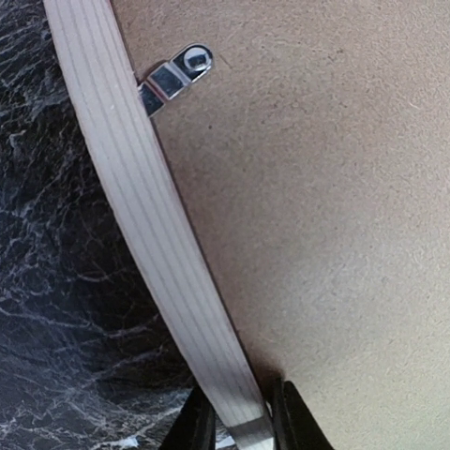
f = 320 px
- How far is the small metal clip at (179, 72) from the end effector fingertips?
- Approx. 9.6 centimeters.
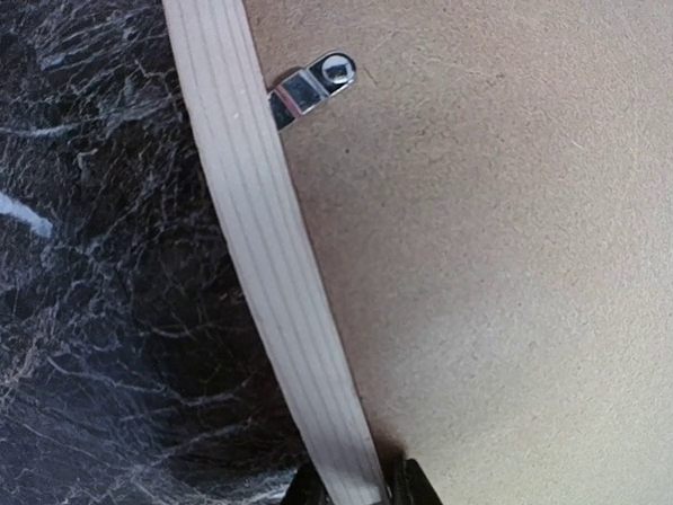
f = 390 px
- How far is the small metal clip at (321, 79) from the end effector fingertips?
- Approx. 9.7 centimeters.
